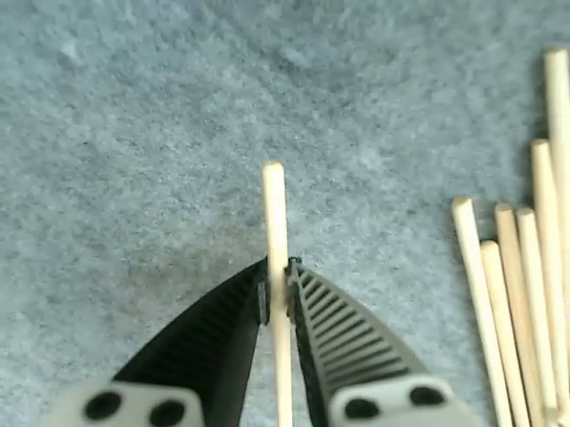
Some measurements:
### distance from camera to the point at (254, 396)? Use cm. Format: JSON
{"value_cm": 19.3}

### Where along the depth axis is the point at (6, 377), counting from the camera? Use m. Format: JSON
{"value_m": 0.204}

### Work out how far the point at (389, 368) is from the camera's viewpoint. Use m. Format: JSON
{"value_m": 0.084}

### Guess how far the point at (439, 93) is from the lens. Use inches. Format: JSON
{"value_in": 4.2}

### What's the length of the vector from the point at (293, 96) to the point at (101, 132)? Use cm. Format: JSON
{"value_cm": 5.9}

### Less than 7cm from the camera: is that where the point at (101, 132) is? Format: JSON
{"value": false}

